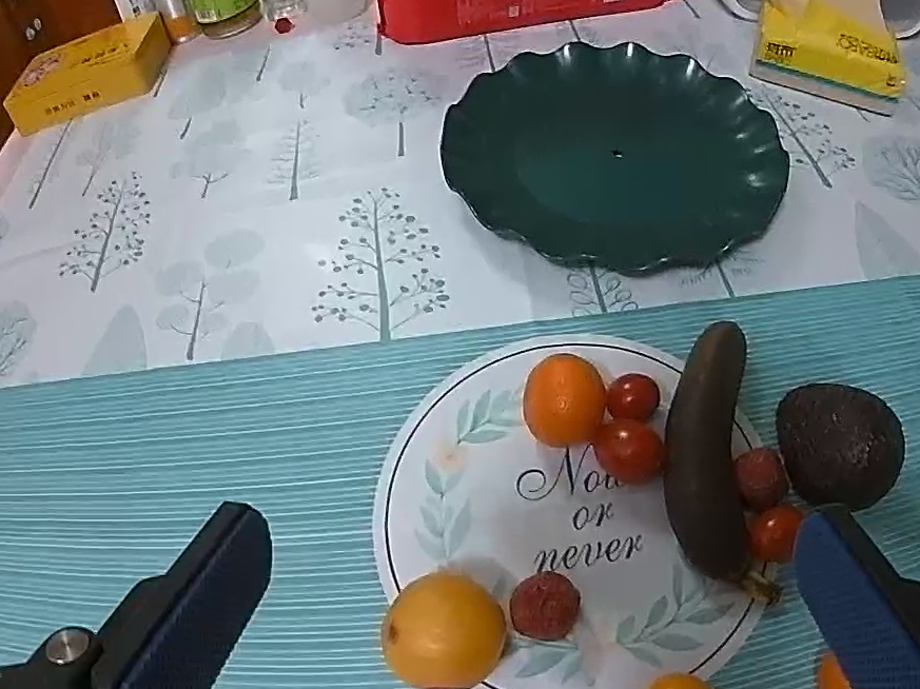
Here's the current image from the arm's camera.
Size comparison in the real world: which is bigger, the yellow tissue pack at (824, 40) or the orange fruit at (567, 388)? The yellow tissue pack.
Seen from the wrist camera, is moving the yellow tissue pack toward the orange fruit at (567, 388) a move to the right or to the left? Left.
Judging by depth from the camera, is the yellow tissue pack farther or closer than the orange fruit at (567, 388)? Farther.
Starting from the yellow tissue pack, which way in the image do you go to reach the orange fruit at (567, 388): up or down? Down.
